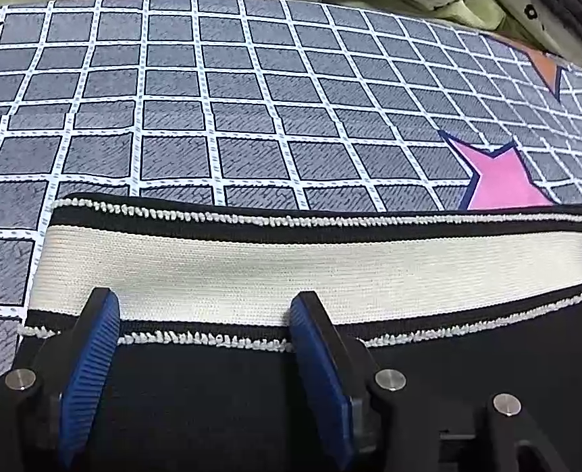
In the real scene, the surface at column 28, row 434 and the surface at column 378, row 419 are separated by 7 cm, point to point.
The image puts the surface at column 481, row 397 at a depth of 13 cm.
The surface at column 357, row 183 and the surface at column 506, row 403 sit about 17 cm from each other.
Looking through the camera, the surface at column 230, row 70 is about 28 cm away.
